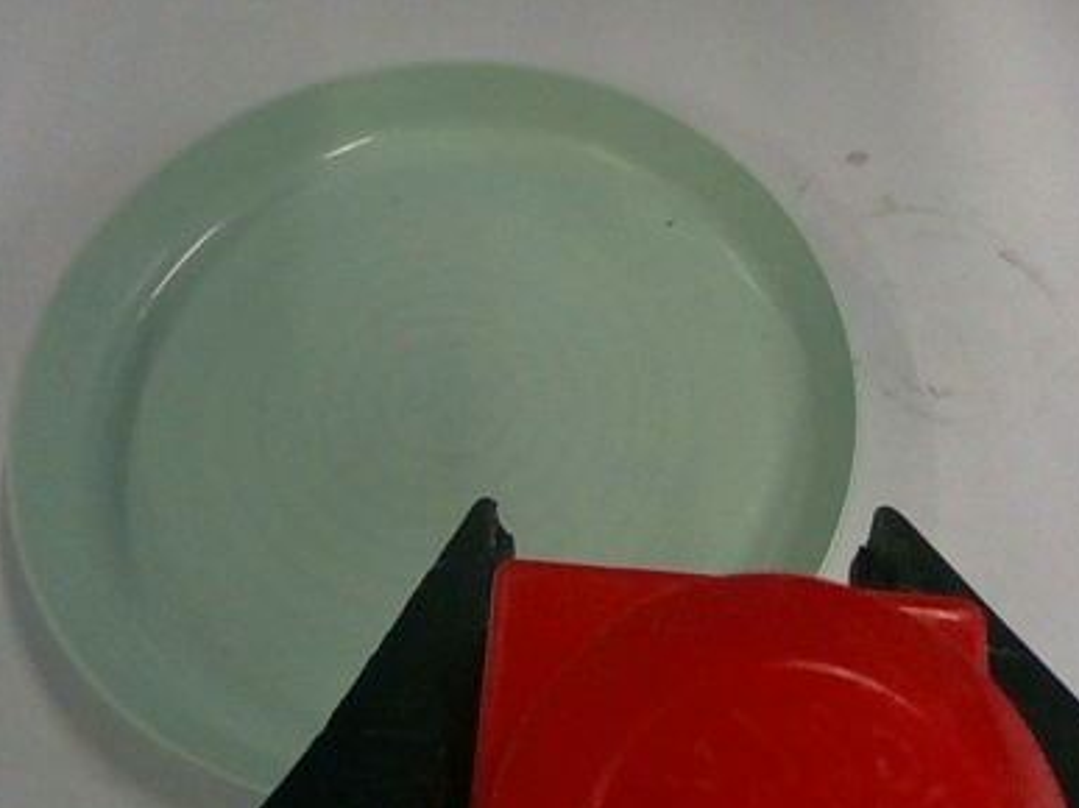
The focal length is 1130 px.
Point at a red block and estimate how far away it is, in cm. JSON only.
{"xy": [756, 764], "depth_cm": 5.7}
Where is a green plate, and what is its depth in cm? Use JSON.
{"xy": [422, 377], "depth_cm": 26.3}
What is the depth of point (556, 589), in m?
0.08
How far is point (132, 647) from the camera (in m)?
0.22
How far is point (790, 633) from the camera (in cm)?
6.2
